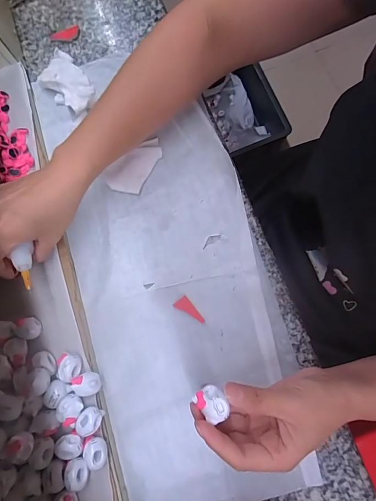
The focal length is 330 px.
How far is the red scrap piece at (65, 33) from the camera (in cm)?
43.1
